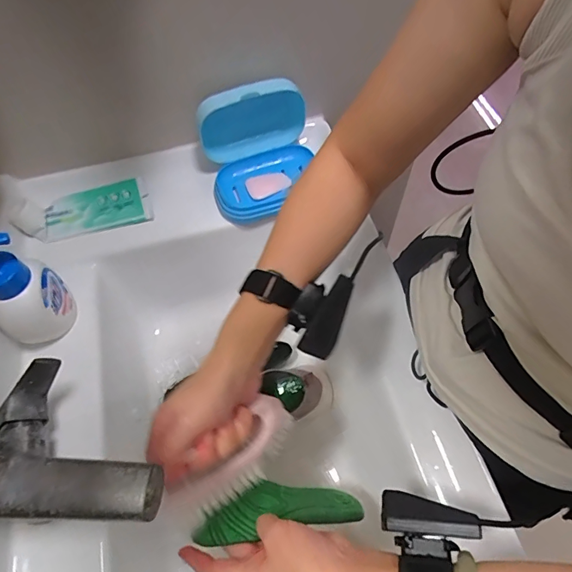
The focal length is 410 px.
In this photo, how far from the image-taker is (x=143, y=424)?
57.4 cm

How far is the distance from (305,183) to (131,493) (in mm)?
265

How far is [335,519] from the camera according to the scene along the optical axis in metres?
0.394

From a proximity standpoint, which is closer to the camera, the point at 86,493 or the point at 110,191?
the point at 86,493

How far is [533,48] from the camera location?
0.672 ft

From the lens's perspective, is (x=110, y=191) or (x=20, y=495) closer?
(x=20, y=495)

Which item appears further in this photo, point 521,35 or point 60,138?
point 60,138

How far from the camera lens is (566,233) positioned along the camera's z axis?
0.691ft

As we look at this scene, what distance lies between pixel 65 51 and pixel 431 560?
62.5 cm

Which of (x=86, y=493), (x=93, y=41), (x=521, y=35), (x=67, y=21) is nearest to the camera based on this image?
(x=521, y=35)

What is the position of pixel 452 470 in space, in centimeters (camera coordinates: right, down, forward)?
(16.4, 18.2, 40.7)

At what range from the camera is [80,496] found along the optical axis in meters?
0.259

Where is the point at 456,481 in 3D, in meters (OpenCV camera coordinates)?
(0.167, 0.191, 0.402)

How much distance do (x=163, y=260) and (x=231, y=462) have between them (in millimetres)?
312

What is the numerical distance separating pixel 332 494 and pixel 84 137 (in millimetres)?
608

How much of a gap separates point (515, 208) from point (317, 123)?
1.408 feet

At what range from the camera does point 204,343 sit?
0.623 m

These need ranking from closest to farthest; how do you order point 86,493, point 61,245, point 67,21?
point 86,493
point 67,21
point 61,245

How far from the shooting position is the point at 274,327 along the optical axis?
1.142 ft

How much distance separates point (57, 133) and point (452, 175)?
1.817 ft

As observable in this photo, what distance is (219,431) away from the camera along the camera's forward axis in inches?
12.94

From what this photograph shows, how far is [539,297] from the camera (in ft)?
0.828

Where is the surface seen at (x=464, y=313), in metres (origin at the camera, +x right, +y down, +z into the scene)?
(0.150, 0.023, 0.346)
